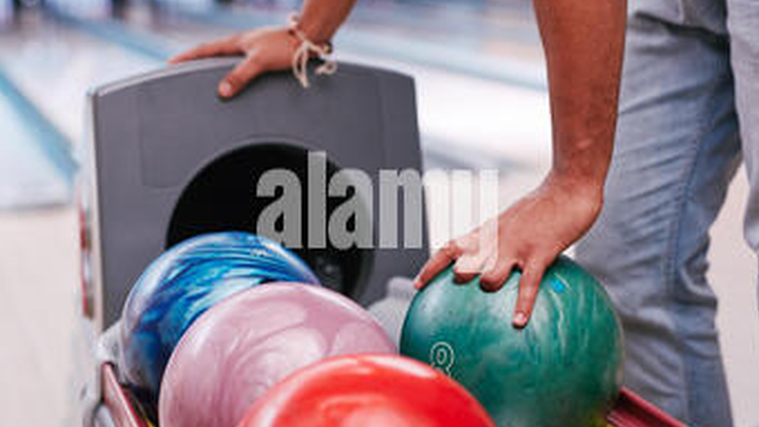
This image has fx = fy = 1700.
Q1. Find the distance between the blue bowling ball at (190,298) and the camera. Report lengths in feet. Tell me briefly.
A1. Somewhere near 5.6ft.

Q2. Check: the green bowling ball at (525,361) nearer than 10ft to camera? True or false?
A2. true

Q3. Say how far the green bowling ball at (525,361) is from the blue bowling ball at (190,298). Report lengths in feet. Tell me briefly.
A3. roughly 1.2ft

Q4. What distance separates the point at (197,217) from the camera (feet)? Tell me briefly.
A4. Its depth is about 6.8ft.

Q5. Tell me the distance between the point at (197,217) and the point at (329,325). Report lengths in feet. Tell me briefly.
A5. Roughly 1.8ft.

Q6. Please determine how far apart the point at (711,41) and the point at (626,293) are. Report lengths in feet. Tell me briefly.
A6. Best guess: 0.9ft.

